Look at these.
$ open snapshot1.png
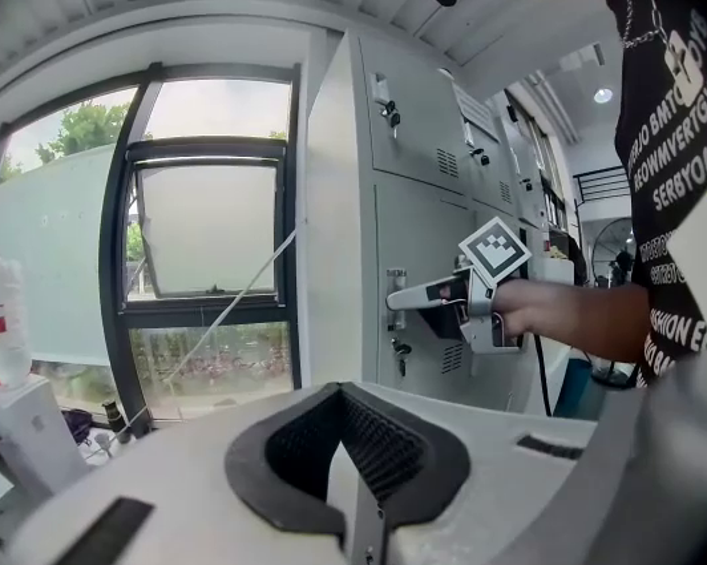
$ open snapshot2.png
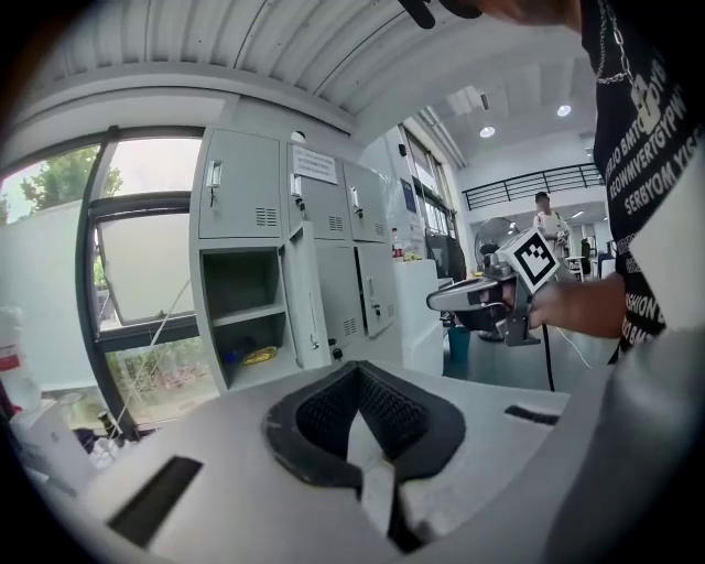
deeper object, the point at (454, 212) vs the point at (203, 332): point at (454, 212)
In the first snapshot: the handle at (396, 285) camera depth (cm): 35.0
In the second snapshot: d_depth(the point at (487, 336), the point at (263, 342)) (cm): 92.3
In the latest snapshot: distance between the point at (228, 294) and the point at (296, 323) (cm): 41.7
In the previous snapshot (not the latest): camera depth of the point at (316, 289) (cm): 58.3
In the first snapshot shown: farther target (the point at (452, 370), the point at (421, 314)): point at (452, 370)
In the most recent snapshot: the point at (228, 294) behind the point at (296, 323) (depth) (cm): 14.2
